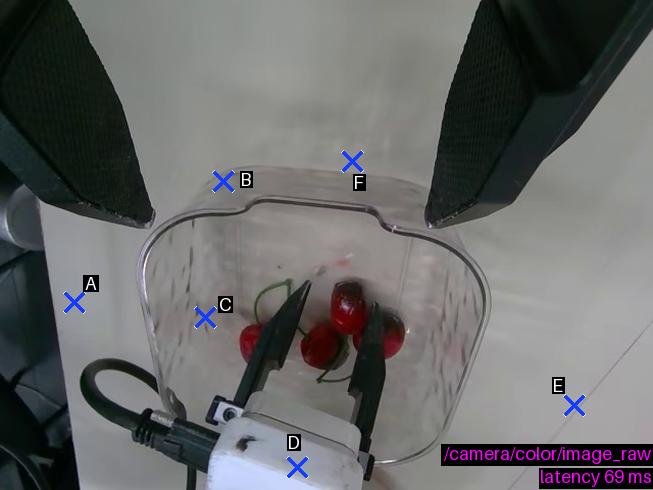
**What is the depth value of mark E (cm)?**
I'd estimate 29.2 centimetres.

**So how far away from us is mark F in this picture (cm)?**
Roughly 21.6 centimetres.

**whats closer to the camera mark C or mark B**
I'd say mark B.

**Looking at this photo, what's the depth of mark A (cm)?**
It's 28.7 centimetres away.

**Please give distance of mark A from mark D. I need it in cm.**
They're about 24.9 centimetres apart.

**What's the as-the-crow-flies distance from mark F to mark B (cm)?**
7.2 centimetres

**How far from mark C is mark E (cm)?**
Looks like 27.4 centimetres.

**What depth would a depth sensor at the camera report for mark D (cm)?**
Around 10.8 centimetres.

